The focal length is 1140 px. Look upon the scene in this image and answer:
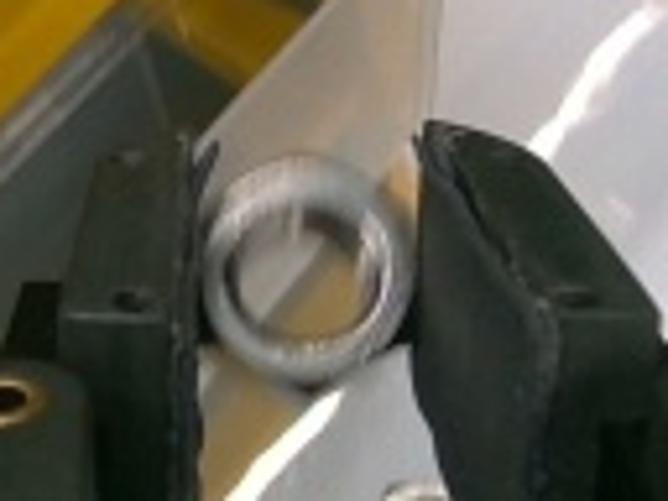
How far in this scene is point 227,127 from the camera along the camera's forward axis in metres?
0.159

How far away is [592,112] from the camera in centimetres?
19.2

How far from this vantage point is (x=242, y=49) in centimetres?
25.0

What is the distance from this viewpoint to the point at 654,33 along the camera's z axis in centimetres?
16.8

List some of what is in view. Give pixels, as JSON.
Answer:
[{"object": "round metal nut", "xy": [300, 263]}]

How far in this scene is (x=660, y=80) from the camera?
17.5 cm
